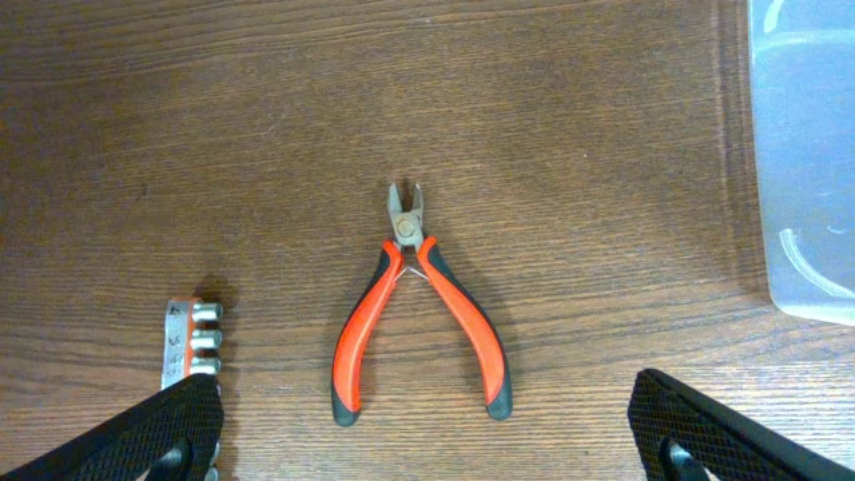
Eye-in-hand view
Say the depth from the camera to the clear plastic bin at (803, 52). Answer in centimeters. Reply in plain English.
Measured from the camera, the clear plastic bin at (803, 52) is 19.0 centimeters away.
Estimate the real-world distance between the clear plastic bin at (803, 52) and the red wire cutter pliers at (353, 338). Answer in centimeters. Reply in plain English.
The red wire cutter pliers at (353, 338) lie at a distance from the clear plastic bin at (803, 52) of about 23.4 centimeters.
